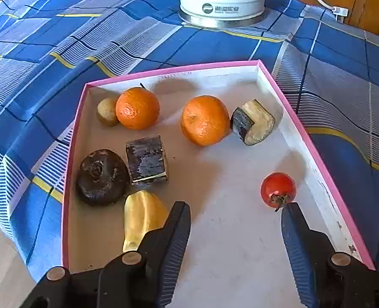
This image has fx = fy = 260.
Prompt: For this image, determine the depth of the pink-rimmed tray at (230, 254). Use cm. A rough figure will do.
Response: Somewhere near 17 cm.

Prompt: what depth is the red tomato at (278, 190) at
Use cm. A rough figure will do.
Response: 17 cm from the camera.

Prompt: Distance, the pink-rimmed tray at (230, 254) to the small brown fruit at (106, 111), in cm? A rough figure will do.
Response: Just about 16 cm.

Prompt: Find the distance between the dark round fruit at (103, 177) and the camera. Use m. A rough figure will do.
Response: The dark round fruit at (103, 177) sits about 0.19 m away.

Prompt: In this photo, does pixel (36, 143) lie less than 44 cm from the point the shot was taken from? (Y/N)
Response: Y.

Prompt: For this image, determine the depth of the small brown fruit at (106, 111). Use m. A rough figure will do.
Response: Depth: 0.23 m.

